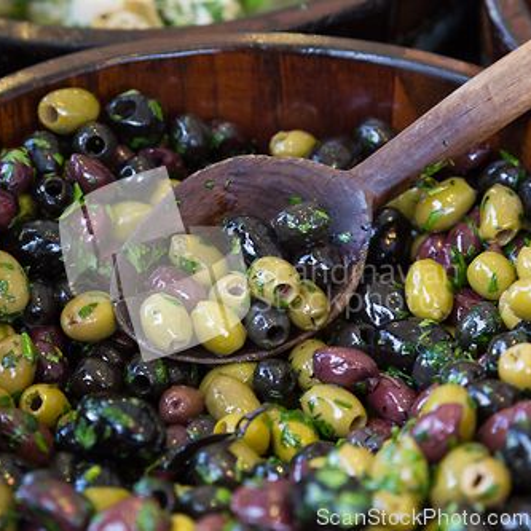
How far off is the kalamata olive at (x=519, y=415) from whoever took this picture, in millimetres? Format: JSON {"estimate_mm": 294}
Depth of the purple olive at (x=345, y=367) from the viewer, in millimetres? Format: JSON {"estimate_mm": 351}
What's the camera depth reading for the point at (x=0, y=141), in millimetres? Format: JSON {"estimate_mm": 404}
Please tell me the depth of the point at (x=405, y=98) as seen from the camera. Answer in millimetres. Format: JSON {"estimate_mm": 421}
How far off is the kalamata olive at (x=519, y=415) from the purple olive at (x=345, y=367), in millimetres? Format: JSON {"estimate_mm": 71}
